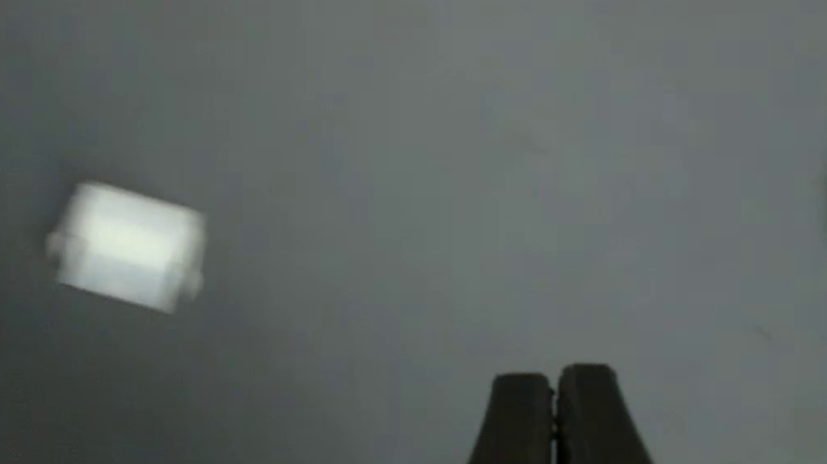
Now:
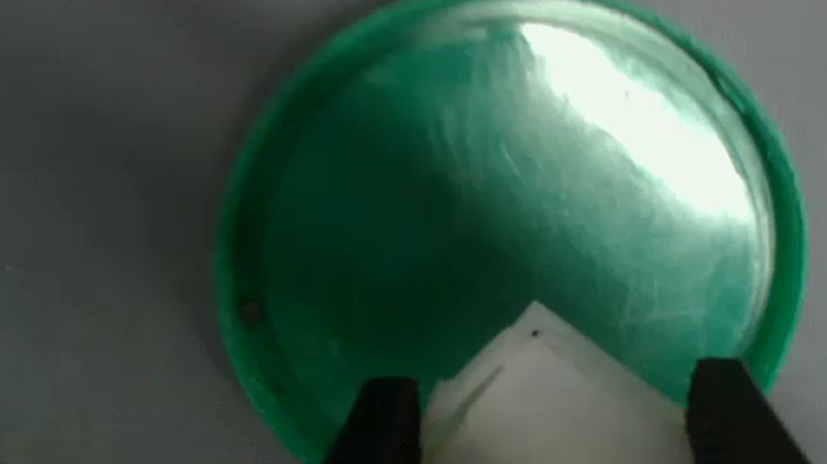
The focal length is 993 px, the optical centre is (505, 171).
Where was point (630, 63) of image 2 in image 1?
out of view
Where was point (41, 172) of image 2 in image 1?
[785, 100]
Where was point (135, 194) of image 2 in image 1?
[819, 123]
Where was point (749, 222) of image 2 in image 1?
out of view
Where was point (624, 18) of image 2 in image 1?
out of view
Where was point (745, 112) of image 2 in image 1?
out of view
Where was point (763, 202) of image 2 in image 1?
out of view
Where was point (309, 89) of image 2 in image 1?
out of view
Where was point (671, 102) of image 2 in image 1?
out of view
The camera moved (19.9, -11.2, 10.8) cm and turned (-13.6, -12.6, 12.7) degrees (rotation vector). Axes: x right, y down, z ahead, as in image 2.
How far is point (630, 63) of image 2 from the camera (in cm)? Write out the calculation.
Match in image 1: out of view, so can't triangulate
Depth ≈ 15.1 cm
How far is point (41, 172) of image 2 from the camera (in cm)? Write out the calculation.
Match in image 1: (785, 100)
Lens distortion: small
Without the rotation = (785, 100) rotated by (13.6, 12.6, -12.7) degrees = (1009, -261)
Shift in x = 1009 − 41 = 968 px
Pixels from centre = 1009 − 505 = 504 px
Depth = (focal length × move right − pixels from centre × move ahead) / shift = (993 × 19.9 − 504 × 10.8) / 968 = (19760.7 − 5443.2) / 968 = 14317.5 / 968 = 14.8 cm
